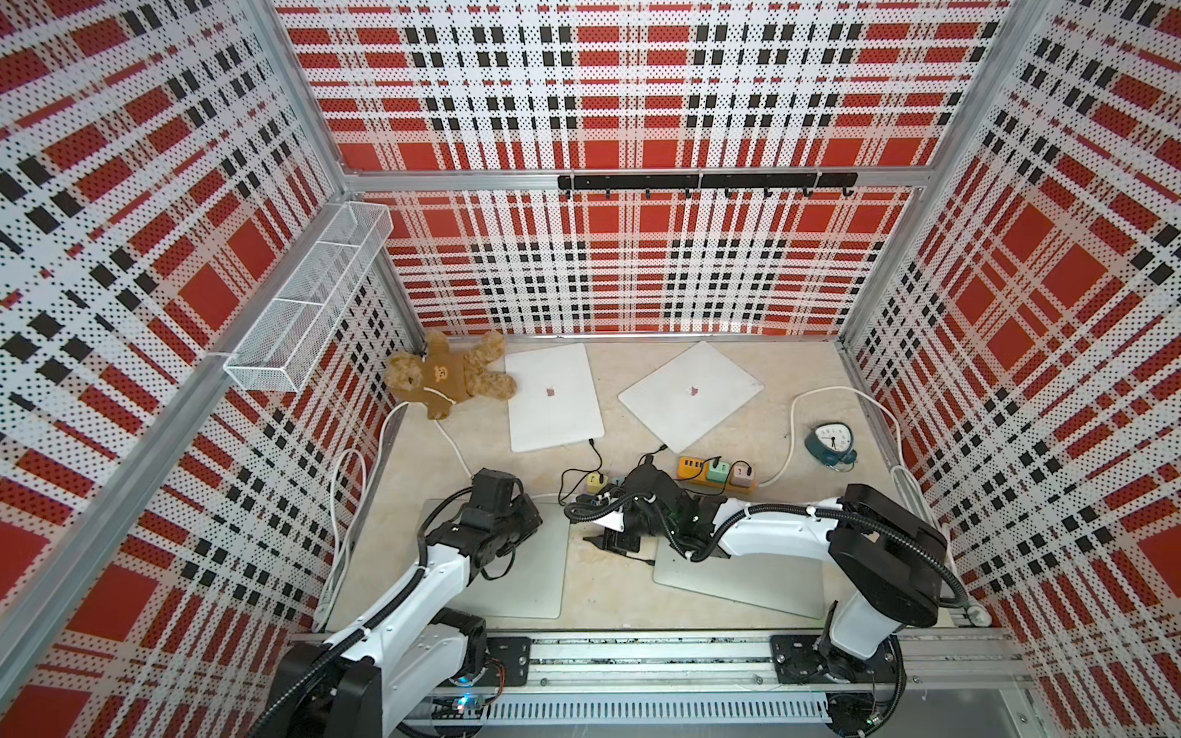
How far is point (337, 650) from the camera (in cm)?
42.7
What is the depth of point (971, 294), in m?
0.859
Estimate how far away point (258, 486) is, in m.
0.717
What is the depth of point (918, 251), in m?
0.994
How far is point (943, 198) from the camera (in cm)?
91.5
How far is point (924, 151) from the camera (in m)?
0.890
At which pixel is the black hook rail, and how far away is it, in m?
(648, 183), 0.897 m
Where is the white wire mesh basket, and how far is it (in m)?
(280, 351), 0.695 m
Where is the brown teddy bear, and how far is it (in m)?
(440, 377), 1.047 m
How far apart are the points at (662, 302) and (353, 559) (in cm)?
91.3
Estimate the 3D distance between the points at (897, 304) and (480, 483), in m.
1.015
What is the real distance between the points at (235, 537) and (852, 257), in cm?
132.2
